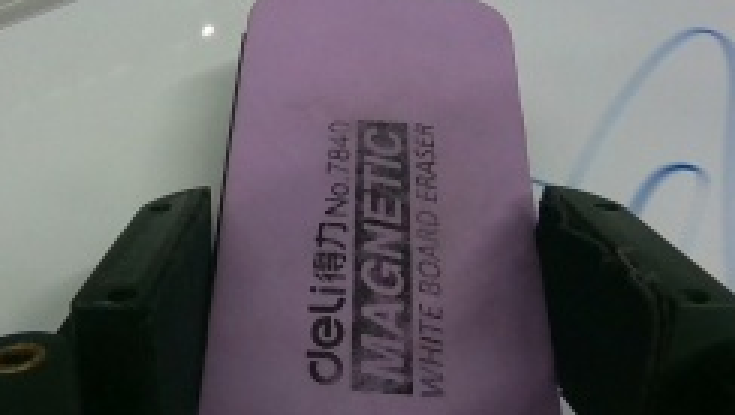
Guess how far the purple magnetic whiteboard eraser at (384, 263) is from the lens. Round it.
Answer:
9 cm
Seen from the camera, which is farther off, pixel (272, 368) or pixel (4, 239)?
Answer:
Pixel (4, 239)
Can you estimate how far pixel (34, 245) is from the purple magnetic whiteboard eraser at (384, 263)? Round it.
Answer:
8 cm
